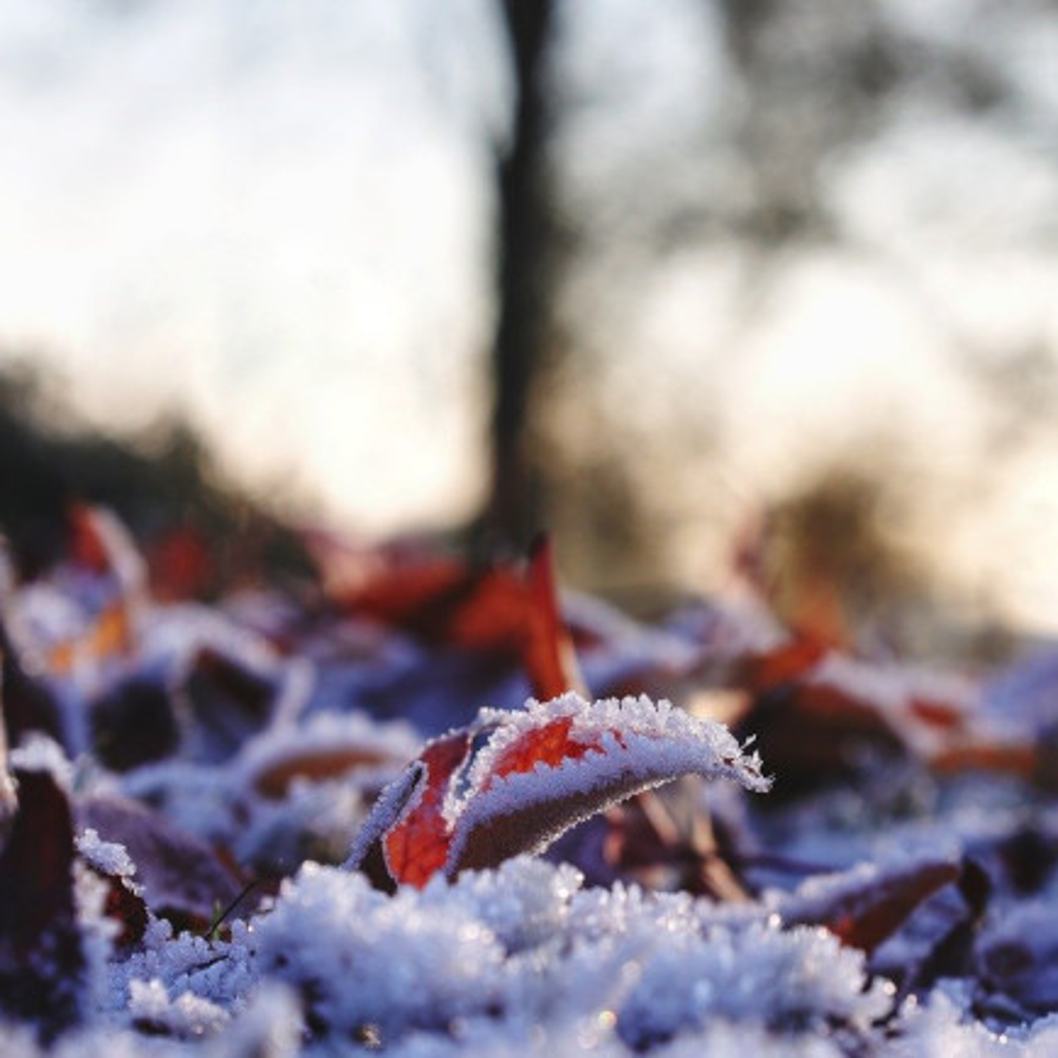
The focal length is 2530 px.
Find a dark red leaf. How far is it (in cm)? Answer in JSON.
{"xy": [871, 900], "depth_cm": 32.3}
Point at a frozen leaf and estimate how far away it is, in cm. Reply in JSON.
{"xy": [535, 783], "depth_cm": 28.4}
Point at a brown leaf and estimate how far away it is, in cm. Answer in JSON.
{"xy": [6, 930], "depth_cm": 25.0}
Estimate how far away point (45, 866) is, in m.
0.25
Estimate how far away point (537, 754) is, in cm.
28.8
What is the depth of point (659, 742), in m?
0.28
